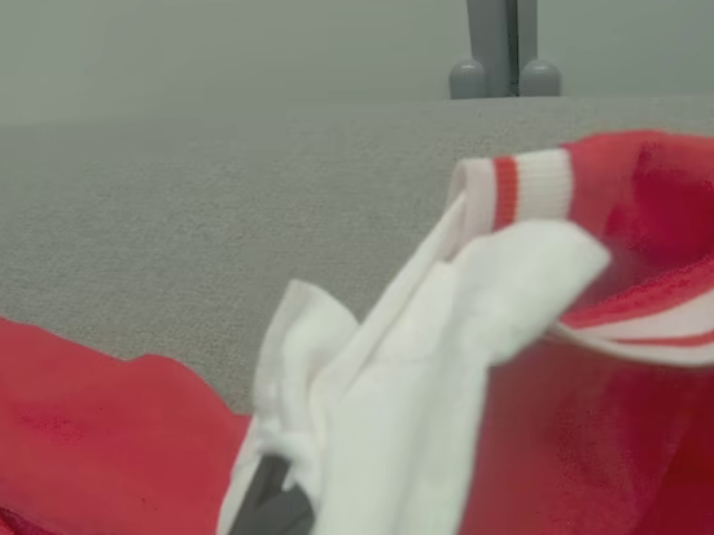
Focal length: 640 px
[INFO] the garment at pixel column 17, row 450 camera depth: 20 centimetres
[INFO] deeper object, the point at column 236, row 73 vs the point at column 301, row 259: the point at column 236, row 73
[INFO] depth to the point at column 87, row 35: 83 centimetres
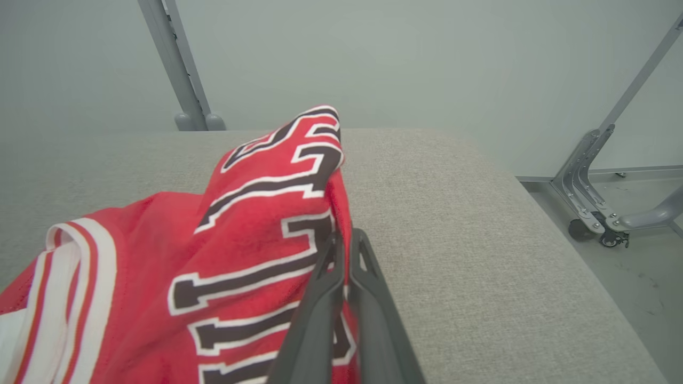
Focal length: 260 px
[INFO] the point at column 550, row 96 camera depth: 61 centimetres
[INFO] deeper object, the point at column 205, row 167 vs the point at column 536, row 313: the point at column 205, row 167
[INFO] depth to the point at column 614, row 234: 66 centimetres
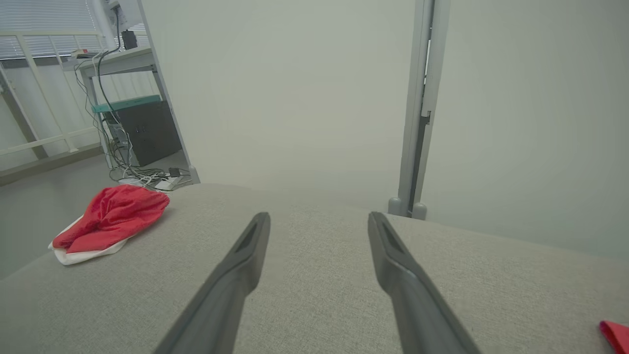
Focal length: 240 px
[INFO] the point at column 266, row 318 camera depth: 26 centimetres
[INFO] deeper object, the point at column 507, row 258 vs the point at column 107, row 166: the point at column 107, row 166
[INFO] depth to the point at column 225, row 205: 51 centimetres
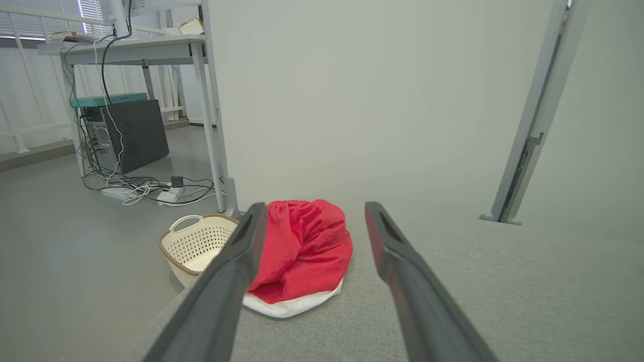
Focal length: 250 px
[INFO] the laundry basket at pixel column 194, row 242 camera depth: 87 centimetres
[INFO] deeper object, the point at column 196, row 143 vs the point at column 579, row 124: the point at column 196, row 143
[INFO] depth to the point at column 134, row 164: 164 centimetres
